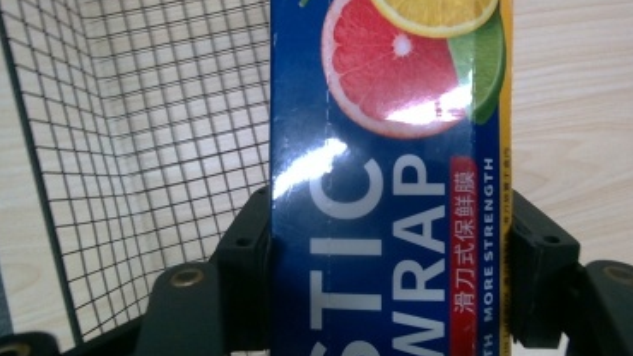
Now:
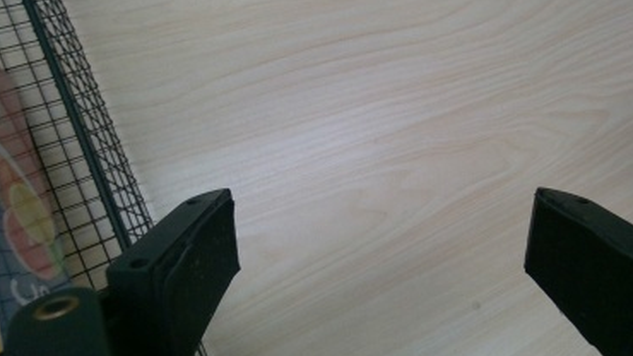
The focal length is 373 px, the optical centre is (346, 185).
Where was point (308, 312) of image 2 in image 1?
hidden
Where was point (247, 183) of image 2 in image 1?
hidden
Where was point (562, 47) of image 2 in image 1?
out of view
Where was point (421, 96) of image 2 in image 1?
[612, 65]
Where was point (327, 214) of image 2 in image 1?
hidden
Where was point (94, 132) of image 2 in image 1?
hidden
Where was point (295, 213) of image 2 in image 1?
hidden
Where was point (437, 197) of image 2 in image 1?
[602, 173]
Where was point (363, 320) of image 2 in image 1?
hidden
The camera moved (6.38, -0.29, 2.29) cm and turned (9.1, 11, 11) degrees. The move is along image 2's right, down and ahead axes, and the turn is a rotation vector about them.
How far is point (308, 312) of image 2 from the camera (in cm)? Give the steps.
Same point in image 1: hidden, so can't triangulate
Estimated depth ≈ 23.8 cm
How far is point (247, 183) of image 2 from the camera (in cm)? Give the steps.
Same point in image 1: hidden, so can't triangulate
Estimated depth ≈ 24.2 cm
